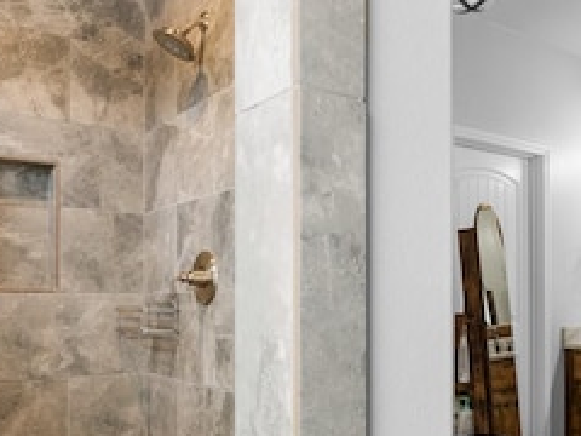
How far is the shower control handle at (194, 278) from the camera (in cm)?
203.2
